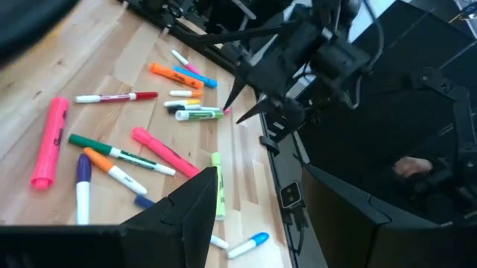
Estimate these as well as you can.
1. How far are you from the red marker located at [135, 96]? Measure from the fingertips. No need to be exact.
349 mm
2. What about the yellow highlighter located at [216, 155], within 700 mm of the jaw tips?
Yes
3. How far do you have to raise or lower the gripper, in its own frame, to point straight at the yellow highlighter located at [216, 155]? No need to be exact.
Down 120 mm
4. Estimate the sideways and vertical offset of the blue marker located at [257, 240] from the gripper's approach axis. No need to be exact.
Right 15 mm / down 214 mm
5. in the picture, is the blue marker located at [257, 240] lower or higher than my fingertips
Lower
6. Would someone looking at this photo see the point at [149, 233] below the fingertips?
Yes
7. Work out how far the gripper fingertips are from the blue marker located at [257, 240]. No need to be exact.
285 mm
